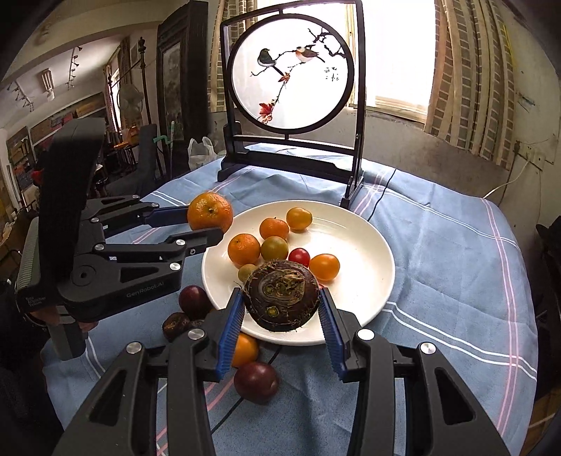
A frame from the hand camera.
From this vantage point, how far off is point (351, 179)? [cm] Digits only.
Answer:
40.9
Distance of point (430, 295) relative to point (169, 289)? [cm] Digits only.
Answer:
31.2
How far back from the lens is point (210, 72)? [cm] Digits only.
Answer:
93.4
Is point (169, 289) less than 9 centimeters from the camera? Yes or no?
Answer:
no
